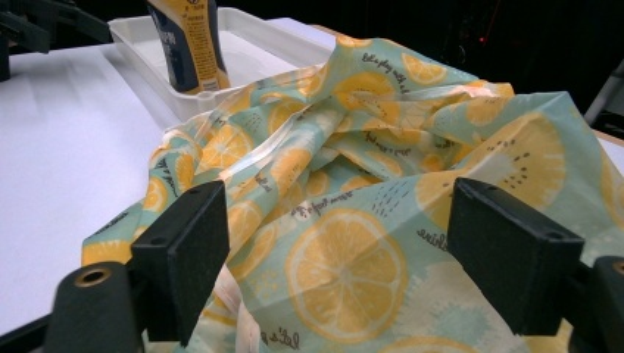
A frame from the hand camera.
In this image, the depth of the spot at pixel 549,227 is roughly six centimetres.
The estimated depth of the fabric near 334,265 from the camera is thirteen centimetres.
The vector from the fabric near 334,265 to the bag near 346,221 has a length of two centimetres.
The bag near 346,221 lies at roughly thirteen centimetres from the camera.
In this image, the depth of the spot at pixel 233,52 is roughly fifty centimetres.
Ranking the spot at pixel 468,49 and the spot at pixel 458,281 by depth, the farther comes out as the spot at pixel 468,49.
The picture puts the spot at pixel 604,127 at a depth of one hundred sixty centimetres.
